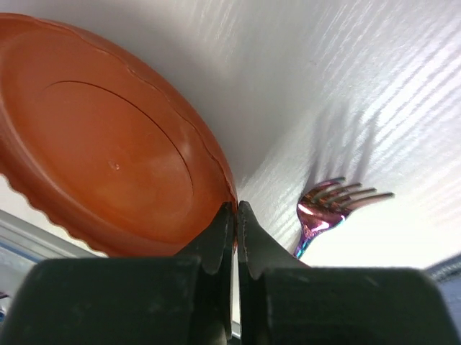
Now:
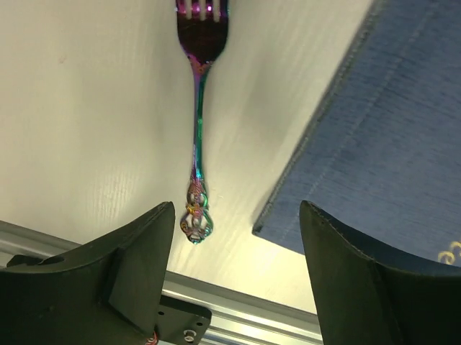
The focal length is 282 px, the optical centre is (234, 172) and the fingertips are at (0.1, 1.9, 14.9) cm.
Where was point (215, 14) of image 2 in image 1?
[339, 206]
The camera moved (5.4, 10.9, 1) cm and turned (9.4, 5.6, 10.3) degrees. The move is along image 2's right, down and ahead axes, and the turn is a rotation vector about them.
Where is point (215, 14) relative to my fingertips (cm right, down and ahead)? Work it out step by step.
In image 1: (339, 206)
Lens distortion: small
With the camera's turn undone = (339, 206) rotated by (-9.4, -5.6, -10.3) degrees = (320, 235)
Shift in y = 235 - 14 = 221 px
Pixels from centre = 235 - 172 = 63 px
Depth = (focal length * move down - pixels from centre * move ahead) / shift = (282 * 10.9 - 63 * 1) / 221 = (3073.8 - 63) / 221 = 3010.8 / 221 = 13.6 cm
Right of the camera: about -0.9 cm
Down from the camera: about -7.8 cm
From the fingertips = (right, down, depth) - fingertips = (-0.9, -7.8, 13.6) - (0.1, 1.9, 14.9) = (-1.0, -9.7, -1.3) cm
Between the fingers? no
